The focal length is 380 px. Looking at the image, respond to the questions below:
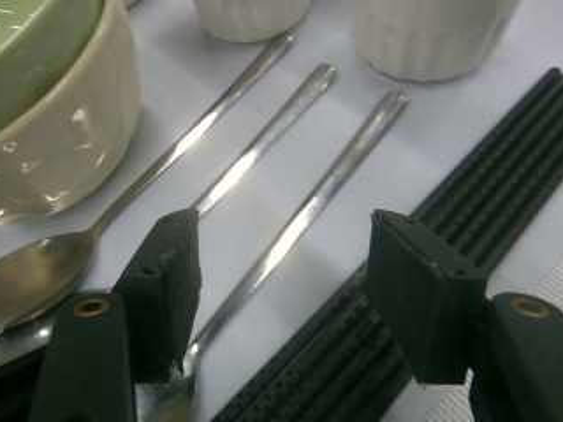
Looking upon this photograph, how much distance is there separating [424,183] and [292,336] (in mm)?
76

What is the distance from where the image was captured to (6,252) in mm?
154

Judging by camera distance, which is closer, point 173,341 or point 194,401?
point 173,341

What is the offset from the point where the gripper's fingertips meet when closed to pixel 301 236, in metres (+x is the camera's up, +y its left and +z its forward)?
(-0.003, -0.008, 0.033)

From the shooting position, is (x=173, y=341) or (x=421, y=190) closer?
(x=173, y=341)

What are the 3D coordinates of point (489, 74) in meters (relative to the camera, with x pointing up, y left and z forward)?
(0.058, -0.088, 0.170)

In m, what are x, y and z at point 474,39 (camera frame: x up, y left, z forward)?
(0.065, -0.072, 0.150)

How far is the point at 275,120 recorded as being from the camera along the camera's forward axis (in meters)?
0.171

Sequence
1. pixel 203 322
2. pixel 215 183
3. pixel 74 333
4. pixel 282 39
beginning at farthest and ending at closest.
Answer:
pixel 282 39, pixel 215 183, pixel 203 322, pixel 74 333

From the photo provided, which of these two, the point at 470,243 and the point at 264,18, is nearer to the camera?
the point at 470,243

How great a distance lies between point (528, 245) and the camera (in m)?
0.136

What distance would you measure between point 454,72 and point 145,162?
13.7cm

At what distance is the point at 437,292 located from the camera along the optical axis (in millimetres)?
73

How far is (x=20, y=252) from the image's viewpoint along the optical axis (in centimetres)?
14.8

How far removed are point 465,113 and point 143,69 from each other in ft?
0.510

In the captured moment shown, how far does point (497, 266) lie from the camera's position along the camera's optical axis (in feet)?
0.439

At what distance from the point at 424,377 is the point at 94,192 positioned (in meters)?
0.148

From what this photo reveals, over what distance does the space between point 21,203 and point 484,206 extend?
163mm

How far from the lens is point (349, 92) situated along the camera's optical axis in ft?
0.571

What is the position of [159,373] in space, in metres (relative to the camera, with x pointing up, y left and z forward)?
(-0.032, 0.024, 0.073)

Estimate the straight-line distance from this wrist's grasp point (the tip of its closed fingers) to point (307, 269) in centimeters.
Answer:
3.2

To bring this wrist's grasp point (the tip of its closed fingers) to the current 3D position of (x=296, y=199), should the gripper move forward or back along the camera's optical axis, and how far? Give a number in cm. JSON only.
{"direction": "forward", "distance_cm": 4.0}

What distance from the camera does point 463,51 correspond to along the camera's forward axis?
0.154m

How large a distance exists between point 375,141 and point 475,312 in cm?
10.0

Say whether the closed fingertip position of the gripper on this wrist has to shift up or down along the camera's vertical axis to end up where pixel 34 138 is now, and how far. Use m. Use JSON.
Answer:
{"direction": "up", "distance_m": 0.028}

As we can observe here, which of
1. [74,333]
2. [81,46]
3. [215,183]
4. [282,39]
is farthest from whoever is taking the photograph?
[282,39]

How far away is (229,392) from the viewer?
124 mm
